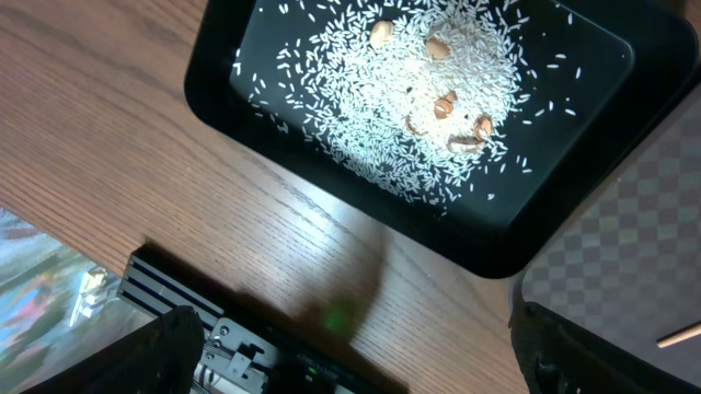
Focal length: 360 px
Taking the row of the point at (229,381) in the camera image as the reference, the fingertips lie above it.
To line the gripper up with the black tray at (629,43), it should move 174 millimetres to the right and 62 millimetres up.
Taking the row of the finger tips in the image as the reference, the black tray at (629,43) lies above it.
